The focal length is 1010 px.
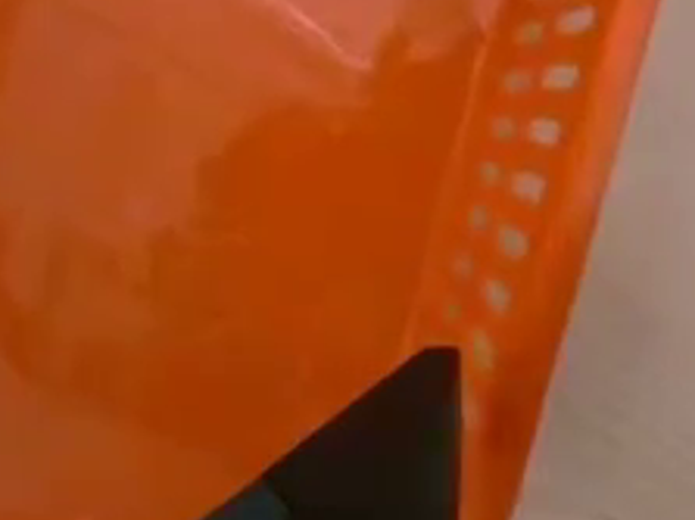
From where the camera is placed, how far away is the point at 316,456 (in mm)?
78

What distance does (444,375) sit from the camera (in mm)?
94

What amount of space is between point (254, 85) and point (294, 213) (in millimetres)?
21

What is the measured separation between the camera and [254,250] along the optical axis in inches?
6.42

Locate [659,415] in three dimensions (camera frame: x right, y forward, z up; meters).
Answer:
(0.052, 0.163, -0.026)

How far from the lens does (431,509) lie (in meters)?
0.079

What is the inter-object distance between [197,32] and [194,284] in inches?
1.54

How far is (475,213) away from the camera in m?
0.150

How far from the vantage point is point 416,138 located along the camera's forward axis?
15.8 centimetres

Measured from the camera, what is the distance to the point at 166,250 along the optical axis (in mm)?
164

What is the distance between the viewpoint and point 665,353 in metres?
0.161

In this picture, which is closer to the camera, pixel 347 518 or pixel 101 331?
pixel 347 518

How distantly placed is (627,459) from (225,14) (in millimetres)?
97

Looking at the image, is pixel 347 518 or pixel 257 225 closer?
pixel 347 518

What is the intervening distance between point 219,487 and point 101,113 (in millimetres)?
62

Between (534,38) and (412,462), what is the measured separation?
3.15 inches

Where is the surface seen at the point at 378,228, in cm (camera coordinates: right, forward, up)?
(0.5, 16.1, 0.5)

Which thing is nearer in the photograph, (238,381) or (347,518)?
(347,518)

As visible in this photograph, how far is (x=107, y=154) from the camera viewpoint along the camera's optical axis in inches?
6.43

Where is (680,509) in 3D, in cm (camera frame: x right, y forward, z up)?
(5.6, 16.4, -4.2)

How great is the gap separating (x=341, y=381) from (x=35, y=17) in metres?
0.073
